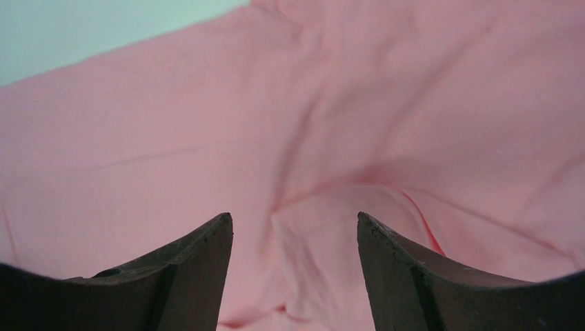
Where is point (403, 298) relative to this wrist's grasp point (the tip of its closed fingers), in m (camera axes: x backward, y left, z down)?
(0.064, -0.032, 0.010)

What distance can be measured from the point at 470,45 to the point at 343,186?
0.119 metres

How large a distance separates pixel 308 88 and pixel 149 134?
152 millimetres

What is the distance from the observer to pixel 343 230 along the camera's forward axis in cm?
22.0

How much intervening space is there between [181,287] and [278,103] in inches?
6.52

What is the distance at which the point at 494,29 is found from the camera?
0.580 ft

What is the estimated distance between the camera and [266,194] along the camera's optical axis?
236 millimetres

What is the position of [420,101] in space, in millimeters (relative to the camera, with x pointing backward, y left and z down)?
(-194, -79, -44)

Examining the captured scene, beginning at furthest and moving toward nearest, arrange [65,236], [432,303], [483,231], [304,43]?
[65,236], [304,43], [483,231], [432,303]

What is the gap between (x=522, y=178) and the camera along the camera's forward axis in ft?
0.592

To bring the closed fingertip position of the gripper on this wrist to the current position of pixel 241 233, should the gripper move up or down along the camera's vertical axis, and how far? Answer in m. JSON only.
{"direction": "down", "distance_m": 0.026}

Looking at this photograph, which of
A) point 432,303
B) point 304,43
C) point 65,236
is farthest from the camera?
point 65,236

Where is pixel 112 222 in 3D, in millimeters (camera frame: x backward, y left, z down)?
(-294, 184, 52)

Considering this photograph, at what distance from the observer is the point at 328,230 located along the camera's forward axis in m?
0.223

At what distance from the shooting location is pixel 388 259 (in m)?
0.097

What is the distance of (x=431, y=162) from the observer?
19.6 cm

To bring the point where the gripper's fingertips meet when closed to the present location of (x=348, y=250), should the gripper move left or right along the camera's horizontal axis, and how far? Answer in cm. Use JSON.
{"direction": "right", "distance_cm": 3.9}

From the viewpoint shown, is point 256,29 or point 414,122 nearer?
point 414,122

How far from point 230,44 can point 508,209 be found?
0.226 m

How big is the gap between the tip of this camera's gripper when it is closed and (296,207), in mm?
81

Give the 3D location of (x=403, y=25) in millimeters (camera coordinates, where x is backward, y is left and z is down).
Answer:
(-192, -68, -93)

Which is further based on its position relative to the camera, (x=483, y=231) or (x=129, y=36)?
(x=129, y=36)

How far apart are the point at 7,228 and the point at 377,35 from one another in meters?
0.456

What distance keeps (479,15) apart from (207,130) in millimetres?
206

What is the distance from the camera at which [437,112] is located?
7.54 inches

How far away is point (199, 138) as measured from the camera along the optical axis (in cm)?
25.0
